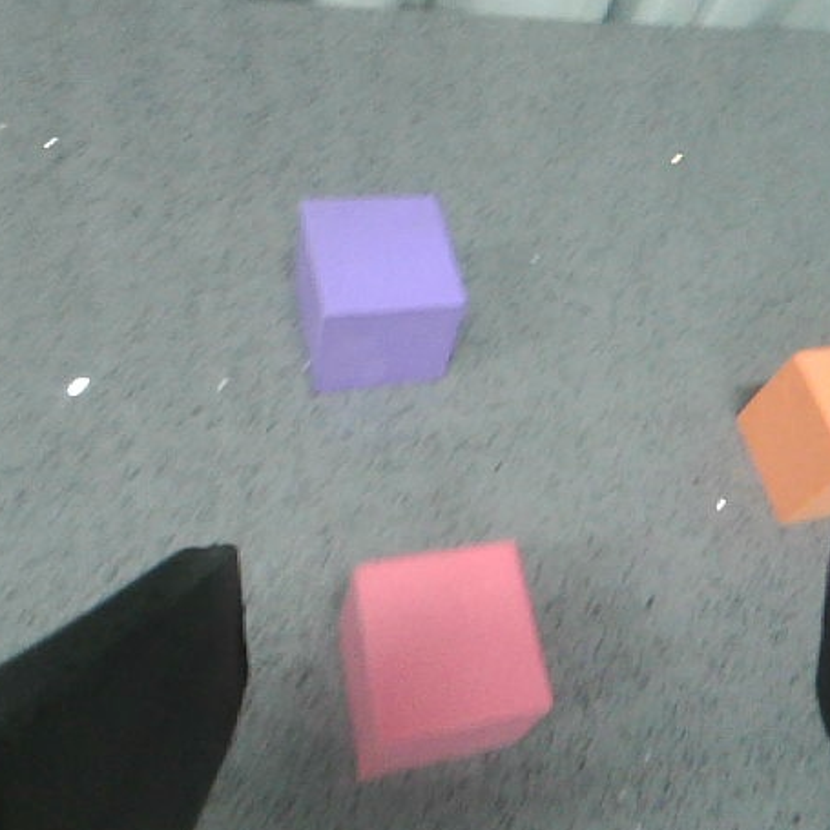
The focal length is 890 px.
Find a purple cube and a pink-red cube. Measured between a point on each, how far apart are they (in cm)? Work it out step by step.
Purple cube: at (376, 280), depth ≈ 37.3 cm
Pink-red cube: at (446, 675), depth ≈ 29.7 cm
Offset in the image plane ≈ 14.5 cm
Depth offset = 37.3 - 29.7 = 7.6 cm
Distance = √(offset in the image plane² + depth offset²) = √(14.5² + 7.6²) = 16.4 cm
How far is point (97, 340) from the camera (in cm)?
39.2
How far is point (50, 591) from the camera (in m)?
0.334
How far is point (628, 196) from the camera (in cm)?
52.6
